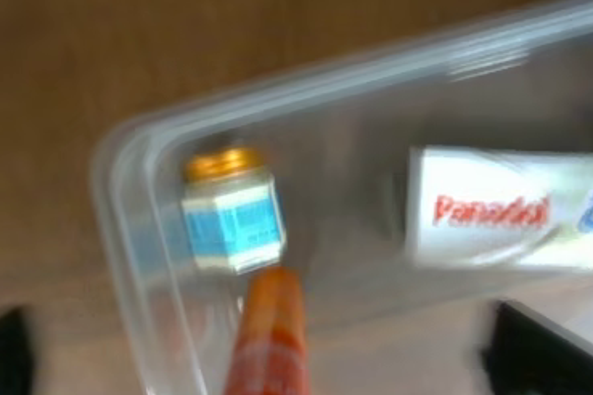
the small bottle at (229, 203) grasp width (centimeters): 4
camera depth of the small bottle at (229, 203) (centimeters): 22
